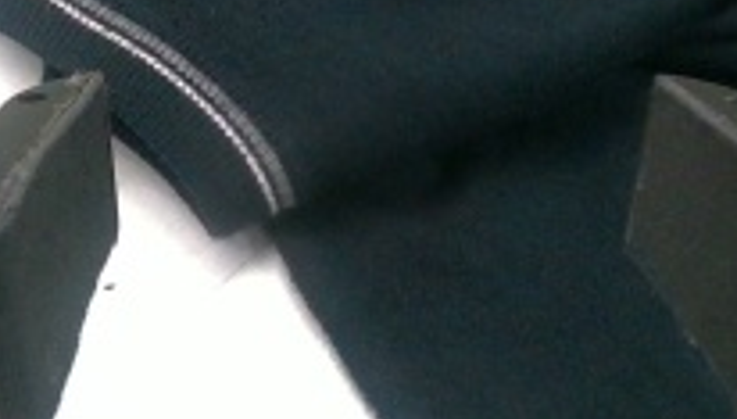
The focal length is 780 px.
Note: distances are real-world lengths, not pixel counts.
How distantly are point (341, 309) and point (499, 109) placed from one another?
0.074 meters

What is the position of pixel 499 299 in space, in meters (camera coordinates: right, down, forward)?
(0.034, 0.023, 0.207)

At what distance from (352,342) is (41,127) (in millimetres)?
125

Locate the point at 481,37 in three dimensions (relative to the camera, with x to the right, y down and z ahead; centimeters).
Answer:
(3.2, -5.0, 22.7)

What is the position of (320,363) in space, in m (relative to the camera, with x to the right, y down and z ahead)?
(-0.013, 0.039, 0.199)

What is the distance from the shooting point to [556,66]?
229mm

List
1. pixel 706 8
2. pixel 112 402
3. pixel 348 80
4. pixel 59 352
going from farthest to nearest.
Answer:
pixel 706 8
pixel 348 80
pixel 112 402
pixel 59 352

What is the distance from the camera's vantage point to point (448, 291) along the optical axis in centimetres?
20.6

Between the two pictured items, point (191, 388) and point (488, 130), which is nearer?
point (191, 388)

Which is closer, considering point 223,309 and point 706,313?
point 706,313

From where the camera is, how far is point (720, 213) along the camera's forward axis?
0.096m

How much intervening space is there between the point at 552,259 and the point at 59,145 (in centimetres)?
15.4

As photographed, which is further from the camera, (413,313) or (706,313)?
(413,313)

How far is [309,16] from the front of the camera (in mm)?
220

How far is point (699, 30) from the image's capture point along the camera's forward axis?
26.2 centimetres

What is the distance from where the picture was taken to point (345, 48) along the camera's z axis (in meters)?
0.216

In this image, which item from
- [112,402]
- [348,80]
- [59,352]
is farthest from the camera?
[348,80]

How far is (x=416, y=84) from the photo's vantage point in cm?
21.5

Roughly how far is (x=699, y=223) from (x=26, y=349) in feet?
0.267

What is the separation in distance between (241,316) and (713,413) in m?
0.123

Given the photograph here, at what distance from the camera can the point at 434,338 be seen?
0.201m

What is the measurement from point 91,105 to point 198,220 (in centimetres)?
11.7

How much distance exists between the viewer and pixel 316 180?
207mm
